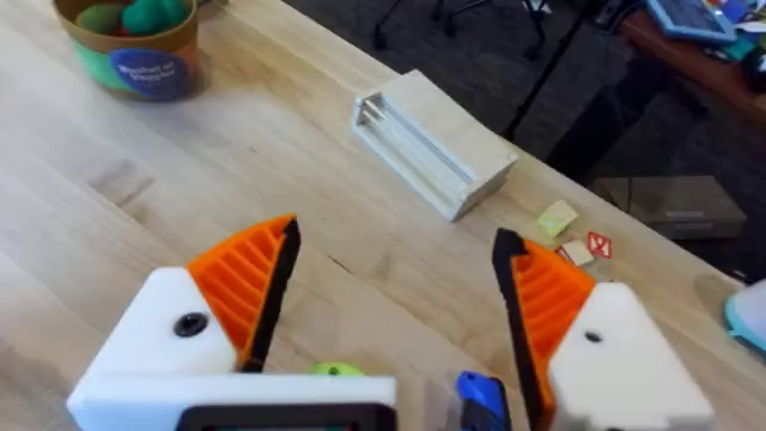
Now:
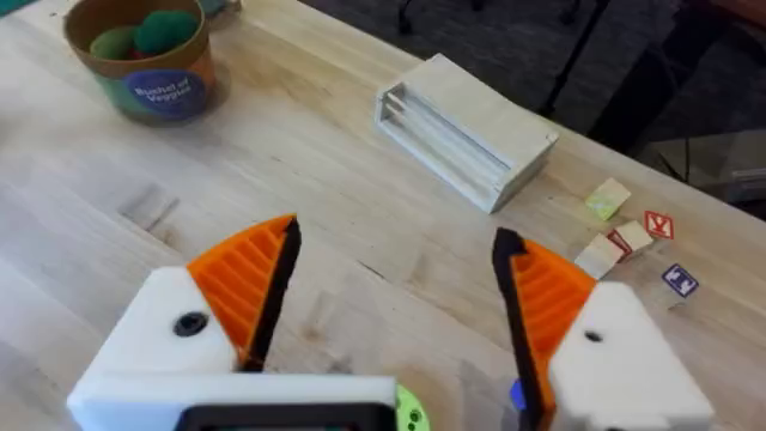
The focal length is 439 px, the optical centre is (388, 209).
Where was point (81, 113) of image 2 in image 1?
[57, 83]
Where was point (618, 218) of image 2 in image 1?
[564, 236]
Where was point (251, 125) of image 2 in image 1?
[231, 115]
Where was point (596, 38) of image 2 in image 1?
[557, 76]
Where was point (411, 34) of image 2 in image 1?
[385, 49]
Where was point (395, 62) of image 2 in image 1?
[373, 73]
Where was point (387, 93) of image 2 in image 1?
[365, 101]
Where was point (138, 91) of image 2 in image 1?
[121, 68]
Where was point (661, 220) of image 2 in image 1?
[601, 241]
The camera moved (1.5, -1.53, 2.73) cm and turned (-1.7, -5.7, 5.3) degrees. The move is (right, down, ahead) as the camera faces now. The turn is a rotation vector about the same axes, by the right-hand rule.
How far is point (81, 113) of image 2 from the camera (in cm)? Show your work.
Match in image 1: (57, 83)
Lens distortion: small
With the camera's turn undone = (57, 83) rotated by (1.7, 5.7, -5.3) degrees = (109, 105)
Parallax in x = 109 − 81 = 28 px
Pixels from centre = 109 − 388 = -279 px
Depth = (focal length × move right − pixels from centre × move ahead) ÷ parallax = (439 × 1.5 − (-279) × 2.73) ÷ 28 = (658.5 − (-761.67)) ÷ 28 = 1420.17 ÷ 28 = 50.7 cm
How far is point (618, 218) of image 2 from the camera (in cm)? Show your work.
Match in image 1: (564, 236)
Lens distortion: small
With the camera's turn undone = (564, 236) rotated by (1.7, 5.7, -5.3) degrees = (618, 205)
Parallax in y = 205 − 218 = -13 px
Pixels from centre = 205 − 209 = -4 px
Depth = (focal length × move down − pixels from centre × move ahead) ÷ parallax = (439 × (-1.53) − (-4) × 2.73) ÷ (-13) = (-671.67 − (-10.92)) ÷ (-13) = -660.75 ÷ (-13) = 50.8 cm
